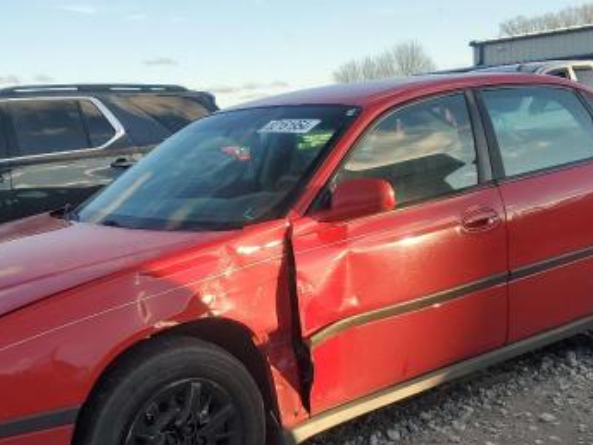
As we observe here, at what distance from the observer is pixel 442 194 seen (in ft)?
11.8

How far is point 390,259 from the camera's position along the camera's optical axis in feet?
10.9

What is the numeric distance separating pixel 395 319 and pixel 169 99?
4.60 metres

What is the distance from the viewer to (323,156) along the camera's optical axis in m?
3.38

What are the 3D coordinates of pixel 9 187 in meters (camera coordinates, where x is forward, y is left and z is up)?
(6.24, 2.19, 0.27)

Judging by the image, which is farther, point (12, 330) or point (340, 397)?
point (340, 397)

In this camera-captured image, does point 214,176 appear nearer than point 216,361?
No

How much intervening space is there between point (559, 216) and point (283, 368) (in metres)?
1.66

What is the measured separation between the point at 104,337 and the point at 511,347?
2.04 meters

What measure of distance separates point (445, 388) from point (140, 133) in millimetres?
3838

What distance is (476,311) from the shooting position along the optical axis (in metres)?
3.61

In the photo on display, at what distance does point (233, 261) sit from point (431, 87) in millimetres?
1438

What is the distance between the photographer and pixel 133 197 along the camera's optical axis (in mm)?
3751

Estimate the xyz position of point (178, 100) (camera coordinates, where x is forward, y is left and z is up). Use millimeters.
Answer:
(7434, 1060, 1080)

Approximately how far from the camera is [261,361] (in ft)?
9.91

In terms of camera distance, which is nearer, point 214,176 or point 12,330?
point 12,330

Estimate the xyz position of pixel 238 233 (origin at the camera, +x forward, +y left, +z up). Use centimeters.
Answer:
(306, 22, -4)

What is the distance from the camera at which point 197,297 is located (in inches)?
112

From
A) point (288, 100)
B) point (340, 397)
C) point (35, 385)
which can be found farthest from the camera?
point (288, 100)

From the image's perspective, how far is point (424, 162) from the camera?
11.9 ft

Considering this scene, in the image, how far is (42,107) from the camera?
6.58 metres

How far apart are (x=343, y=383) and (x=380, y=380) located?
0.20 meters

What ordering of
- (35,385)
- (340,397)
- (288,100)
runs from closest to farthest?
(35,385) → (340,397) → (288,100)
